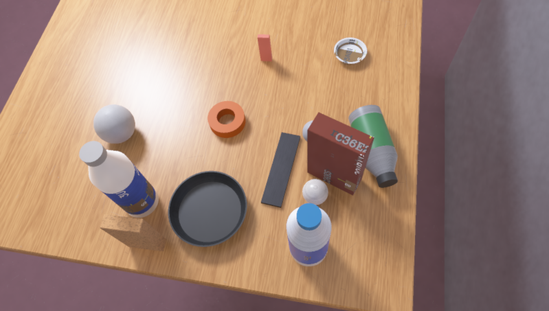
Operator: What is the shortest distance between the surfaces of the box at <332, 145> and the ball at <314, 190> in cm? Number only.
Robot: 1.0
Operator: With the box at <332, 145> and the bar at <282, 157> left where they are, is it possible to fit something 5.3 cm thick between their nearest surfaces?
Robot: no
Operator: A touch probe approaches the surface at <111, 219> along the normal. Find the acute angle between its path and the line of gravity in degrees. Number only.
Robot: 0
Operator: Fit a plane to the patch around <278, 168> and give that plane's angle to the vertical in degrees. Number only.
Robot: 90
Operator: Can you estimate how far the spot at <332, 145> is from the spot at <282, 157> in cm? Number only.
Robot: 15.3
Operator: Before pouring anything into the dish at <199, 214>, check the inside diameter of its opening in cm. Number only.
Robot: 11.9
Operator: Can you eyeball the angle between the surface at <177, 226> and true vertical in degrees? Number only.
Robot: 30
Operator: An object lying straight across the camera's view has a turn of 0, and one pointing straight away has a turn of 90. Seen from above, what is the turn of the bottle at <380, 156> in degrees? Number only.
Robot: 79
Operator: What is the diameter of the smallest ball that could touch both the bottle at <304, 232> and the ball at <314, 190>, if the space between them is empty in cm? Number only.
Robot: 3.3
